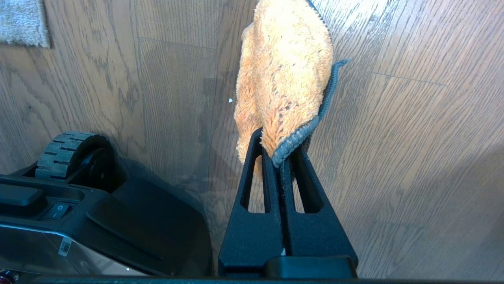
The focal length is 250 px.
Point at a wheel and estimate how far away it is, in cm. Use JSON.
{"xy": [65, 152], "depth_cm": 40.6}
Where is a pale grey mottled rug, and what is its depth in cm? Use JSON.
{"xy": [23, 27], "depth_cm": 39.7}
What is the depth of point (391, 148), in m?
0.47
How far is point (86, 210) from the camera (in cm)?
32.6
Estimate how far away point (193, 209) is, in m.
0.56
